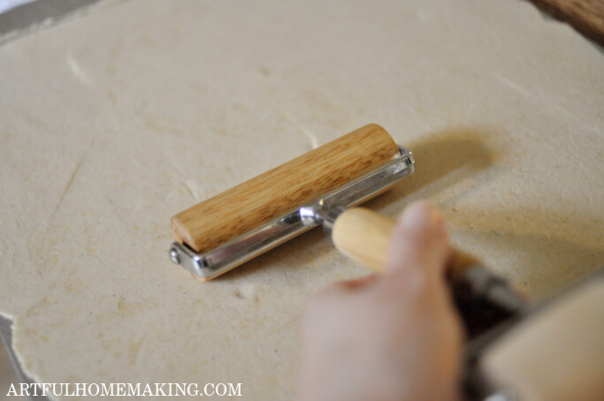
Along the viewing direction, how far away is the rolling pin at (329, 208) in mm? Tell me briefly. Approximately 355 mm.
